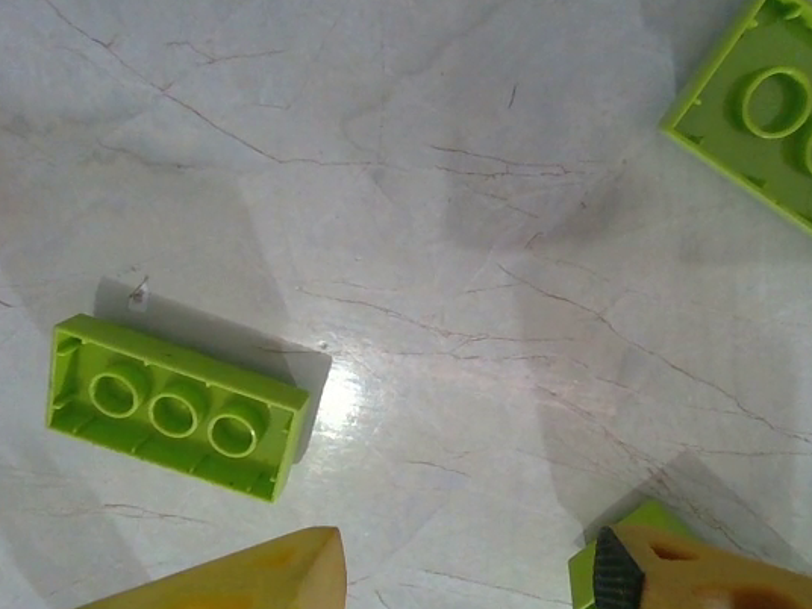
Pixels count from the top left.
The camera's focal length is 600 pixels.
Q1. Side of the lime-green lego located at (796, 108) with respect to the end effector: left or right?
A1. right

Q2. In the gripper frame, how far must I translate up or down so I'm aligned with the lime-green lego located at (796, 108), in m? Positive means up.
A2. +0.061

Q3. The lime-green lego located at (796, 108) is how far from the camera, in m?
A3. 0.117

